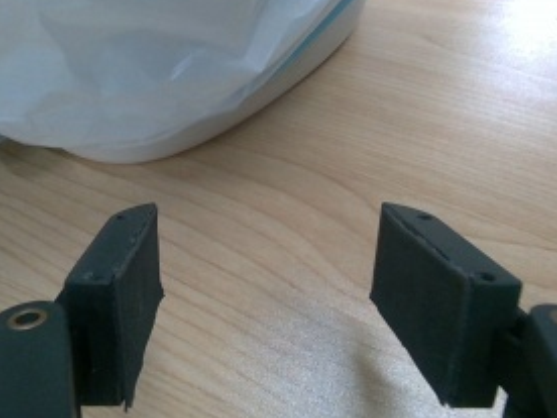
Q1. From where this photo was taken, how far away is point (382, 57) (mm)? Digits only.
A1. 204

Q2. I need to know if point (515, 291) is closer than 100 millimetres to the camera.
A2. Yep

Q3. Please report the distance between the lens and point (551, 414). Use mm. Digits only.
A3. 58

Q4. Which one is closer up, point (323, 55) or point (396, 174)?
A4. point (396, 174)

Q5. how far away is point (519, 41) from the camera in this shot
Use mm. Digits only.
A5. 207

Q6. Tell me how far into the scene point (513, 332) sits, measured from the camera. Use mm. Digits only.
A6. 71

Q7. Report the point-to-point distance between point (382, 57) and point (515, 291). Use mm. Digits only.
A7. 157

